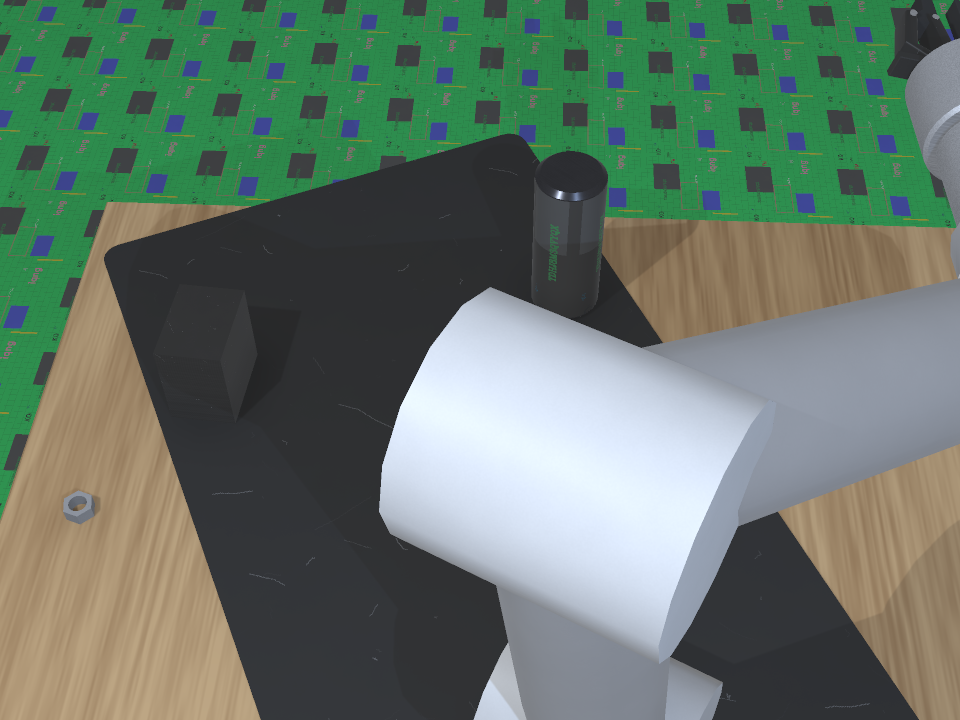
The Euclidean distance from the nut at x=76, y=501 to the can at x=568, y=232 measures 40.1 cm.
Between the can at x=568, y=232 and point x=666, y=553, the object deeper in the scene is the can at x=568, y=232.
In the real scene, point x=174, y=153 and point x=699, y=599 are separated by 216.5 cm, point to point.
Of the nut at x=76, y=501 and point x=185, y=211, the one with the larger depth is point x=185, y=211.
